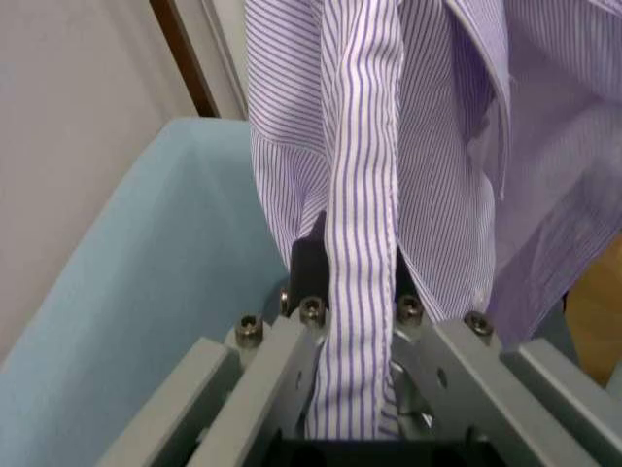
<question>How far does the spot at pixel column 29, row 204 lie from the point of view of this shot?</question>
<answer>0.458 m.</answer>
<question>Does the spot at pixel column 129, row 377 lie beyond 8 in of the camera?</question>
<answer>Yes.</answer>
